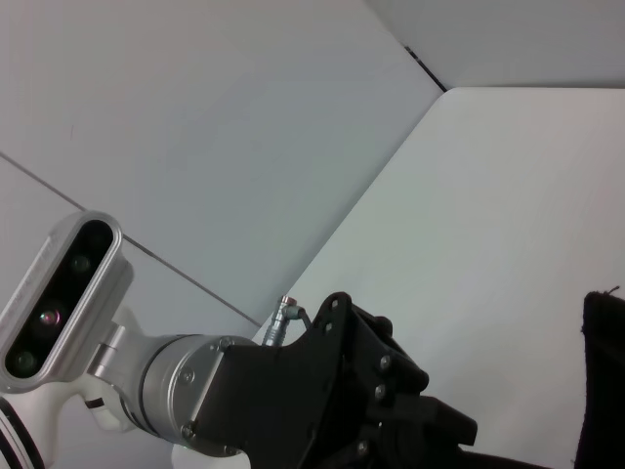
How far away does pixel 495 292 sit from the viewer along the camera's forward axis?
1.644ft

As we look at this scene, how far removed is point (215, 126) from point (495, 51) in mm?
330

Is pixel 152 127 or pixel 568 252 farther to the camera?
pixel 152 127

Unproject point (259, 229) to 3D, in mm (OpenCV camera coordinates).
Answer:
(-78, -9, 765)

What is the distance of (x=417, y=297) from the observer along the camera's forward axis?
572 millimetres

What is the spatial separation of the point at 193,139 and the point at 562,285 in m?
0.445

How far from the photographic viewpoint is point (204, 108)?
2.298ft

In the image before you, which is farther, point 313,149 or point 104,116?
point 313,149

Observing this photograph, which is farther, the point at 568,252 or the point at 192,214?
the point at 192,214

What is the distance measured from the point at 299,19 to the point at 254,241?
280mm

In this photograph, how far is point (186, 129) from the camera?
2.291 feet

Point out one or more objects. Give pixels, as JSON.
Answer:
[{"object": "bag", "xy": [601, 382]}]

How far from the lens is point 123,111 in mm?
667

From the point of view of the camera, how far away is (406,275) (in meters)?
0.607

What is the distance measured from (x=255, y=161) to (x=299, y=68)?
12.6 cm

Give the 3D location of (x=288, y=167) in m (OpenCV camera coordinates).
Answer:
(-0.039, -0.088, 0.759)

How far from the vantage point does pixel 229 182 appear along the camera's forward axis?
2.410 feet

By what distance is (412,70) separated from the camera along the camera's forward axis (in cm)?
78.7
